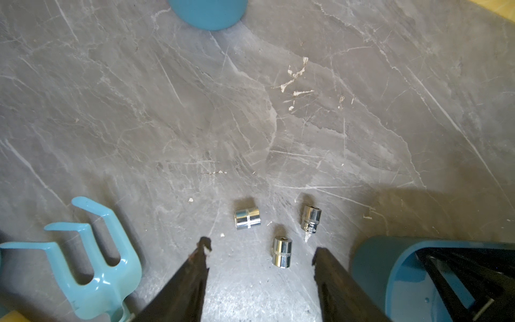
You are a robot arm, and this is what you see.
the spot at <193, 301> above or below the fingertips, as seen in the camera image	Below.
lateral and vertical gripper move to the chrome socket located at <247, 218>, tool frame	Left by 1.1 cm, then down by 4.8 cm.
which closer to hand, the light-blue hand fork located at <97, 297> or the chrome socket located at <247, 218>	The chrome socket.
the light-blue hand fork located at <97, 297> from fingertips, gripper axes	Left by 14.8 cm, then down by 9.6 cm, then forward by 3.0 cm.
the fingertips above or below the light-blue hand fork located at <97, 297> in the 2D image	Above.
